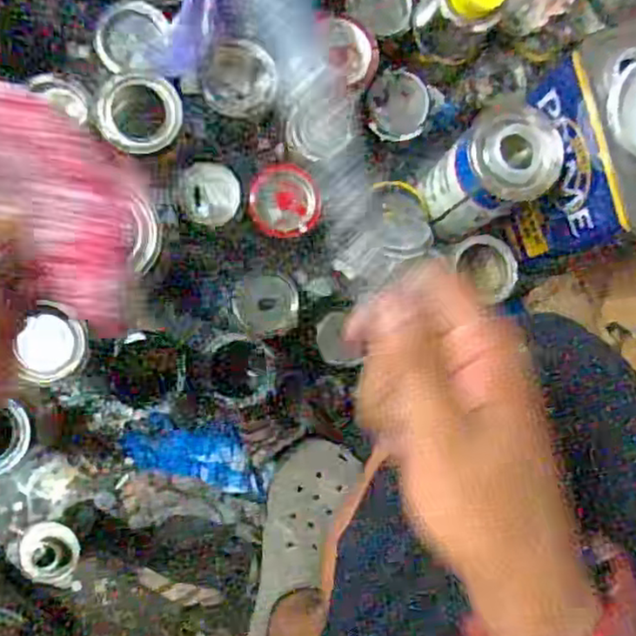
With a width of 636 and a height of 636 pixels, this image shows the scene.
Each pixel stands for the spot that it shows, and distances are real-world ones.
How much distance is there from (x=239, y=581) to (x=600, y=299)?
0.49 metres

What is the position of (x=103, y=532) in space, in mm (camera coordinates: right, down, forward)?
(-223, 224, 706)

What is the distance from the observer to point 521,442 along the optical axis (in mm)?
255

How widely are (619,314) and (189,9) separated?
0.52 meters

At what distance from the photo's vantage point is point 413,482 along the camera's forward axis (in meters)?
0.26

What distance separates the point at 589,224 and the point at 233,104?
347mm

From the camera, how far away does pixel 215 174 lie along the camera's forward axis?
678mm

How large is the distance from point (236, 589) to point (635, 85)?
58.9cm

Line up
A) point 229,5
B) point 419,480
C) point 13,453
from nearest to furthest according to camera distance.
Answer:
point 419,480
point 13,453
point 229,5

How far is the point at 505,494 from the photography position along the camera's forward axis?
0.831 feet

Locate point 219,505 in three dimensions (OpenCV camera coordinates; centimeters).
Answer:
(-10.4, 19.7, 71.4)

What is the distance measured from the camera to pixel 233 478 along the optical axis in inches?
28.21

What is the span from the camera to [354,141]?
0.69 metres

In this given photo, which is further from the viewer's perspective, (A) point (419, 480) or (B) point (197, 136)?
(B) point (197, 136)

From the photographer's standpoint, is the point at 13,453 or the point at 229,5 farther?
the point at 229,5

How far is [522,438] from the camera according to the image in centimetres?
25.6

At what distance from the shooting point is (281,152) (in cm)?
68.6

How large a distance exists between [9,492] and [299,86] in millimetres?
503

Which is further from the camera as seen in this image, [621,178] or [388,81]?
[388,81]

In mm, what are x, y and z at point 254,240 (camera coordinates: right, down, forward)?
(-64, -78, 699)

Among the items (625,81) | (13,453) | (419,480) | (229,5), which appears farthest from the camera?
(229,5)

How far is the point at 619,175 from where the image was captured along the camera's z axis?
543 mm

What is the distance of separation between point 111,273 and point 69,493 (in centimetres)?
38.6
